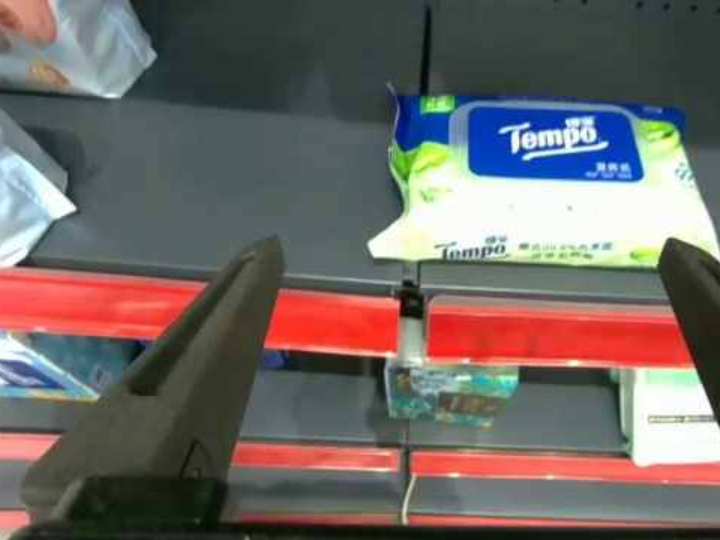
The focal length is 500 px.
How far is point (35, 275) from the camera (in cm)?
27.6
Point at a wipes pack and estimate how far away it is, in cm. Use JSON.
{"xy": [545, 180], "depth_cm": 27.3}
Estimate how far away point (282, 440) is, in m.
0.640
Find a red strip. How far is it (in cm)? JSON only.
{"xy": [8, 299], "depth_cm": 28.3}
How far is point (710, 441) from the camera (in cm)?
64.0
